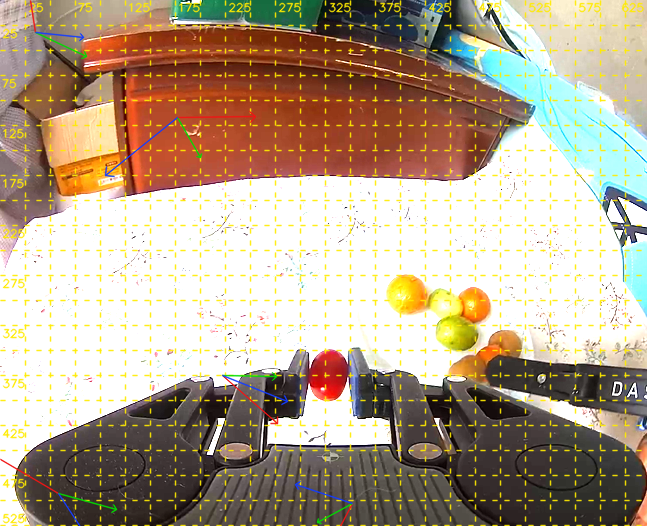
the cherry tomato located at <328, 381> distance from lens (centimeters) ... 13.7
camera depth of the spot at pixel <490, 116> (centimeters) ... 33.9
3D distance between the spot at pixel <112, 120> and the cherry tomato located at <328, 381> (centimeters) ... 39.2
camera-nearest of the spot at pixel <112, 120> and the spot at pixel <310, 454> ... spot at pixel <310, 454>
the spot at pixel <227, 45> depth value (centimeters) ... 19.5
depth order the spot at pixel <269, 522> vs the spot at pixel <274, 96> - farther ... spot at pixel <274, 96>
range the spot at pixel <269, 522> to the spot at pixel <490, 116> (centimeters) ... 43.6
